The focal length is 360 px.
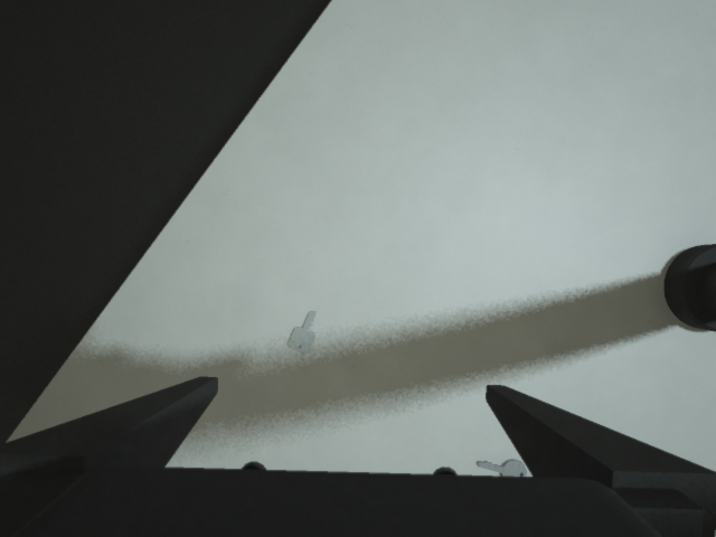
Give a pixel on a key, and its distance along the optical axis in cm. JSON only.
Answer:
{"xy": [303, 336], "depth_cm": 37.9}

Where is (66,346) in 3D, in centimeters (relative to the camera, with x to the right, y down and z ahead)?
(-95.2, 25.4, 116.6)

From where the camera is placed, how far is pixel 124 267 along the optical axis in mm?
1165

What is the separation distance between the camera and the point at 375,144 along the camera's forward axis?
0.38 metres

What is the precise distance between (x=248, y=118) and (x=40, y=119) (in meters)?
1.25

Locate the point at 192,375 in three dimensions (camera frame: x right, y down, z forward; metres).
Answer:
(-0.177, 0.115, 0.383)

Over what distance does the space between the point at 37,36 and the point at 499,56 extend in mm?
1532

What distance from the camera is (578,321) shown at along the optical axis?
0.38 metres

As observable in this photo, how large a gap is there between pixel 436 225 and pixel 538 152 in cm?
13.3

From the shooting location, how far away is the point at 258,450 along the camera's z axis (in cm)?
38.2

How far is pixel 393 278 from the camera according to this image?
0.38 meters

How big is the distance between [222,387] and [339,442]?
139mm

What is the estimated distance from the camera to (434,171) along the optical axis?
0.38 m

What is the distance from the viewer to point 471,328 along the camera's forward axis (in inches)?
14.97

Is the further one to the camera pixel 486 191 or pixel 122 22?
pixel 122 22

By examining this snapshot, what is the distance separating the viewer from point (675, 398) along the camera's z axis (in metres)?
0.38
